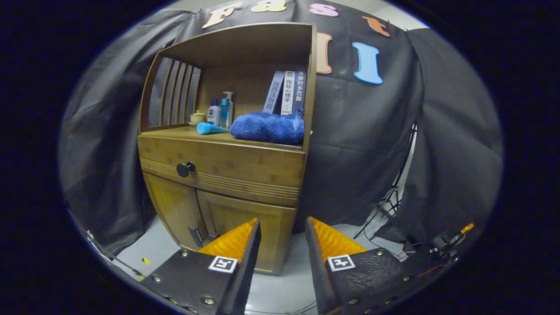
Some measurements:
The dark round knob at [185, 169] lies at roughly 12.1in from the camera.
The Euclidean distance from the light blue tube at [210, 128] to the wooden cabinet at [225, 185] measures 7.1in.
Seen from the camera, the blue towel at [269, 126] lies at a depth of 12.0in.
